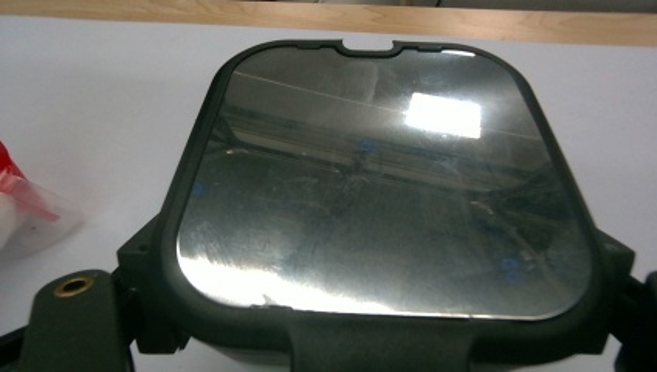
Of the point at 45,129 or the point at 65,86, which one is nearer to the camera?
the point at 45,129

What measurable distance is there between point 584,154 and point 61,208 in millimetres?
262

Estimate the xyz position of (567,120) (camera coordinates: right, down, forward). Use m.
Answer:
(0.129, -0.035, 0.180)

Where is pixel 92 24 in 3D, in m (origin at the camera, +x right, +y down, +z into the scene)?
(-0.215, -0.148, 0.305)

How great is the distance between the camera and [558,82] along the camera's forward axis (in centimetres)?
19.7

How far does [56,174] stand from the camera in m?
0.195

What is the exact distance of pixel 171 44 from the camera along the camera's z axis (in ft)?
0.882

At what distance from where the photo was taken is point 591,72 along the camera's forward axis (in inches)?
7.85

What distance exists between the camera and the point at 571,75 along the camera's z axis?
0.200 metres

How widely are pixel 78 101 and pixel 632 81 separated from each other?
0.352 meters

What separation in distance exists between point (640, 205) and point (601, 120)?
0.175 ft

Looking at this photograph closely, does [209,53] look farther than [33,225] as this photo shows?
Yes

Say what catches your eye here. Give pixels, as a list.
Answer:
- black rounded-square scale (380, 192)

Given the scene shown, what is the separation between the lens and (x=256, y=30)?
269 mm

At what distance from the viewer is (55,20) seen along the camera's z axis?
316 mm

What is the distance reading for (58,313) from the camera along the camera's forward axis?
0.199 feet

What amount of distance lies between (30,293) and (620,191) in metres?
0.273

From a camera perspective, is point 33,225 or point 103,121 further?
point 103,121
